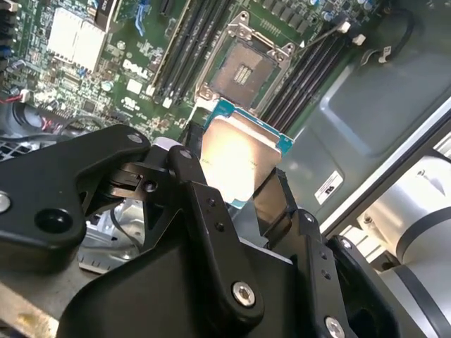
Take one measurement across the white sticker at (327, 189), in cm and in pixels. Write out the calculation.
Physical size: about 3.0 cm
Opposite edges: (317, 200), (340, 175)
Size in the image = sqrt((340 - 317)^2 + (200 - 175)^2) = 34 px
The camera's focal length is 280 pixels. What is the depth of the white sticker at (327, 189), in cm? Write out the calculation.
Depth = focal length * physical size / size in the image = 280 * 3.0 / 34 = 24.7 cm
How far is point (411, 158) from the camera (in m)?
0.184
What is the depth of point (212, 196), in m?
0.090
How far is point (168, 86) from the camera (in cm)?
29.5
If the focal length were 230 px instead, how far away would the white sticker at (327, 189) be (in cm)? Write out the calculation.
Depth = focal length * physical size / size in the image = 230 * 3.0 / 34 = 20.3 cm
